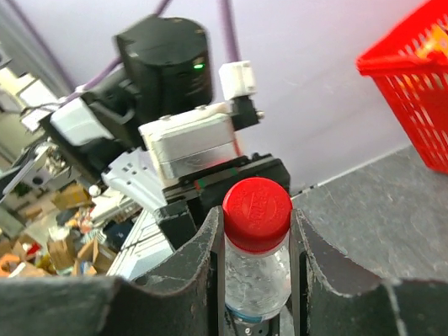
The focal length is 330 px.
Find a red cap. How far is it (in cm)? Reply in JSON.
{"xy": [257, 205], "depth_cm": 14.2}
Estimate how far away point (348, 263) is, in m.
0.087
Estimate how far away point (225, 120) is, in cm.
16.8
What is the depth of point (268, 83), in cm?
70.4
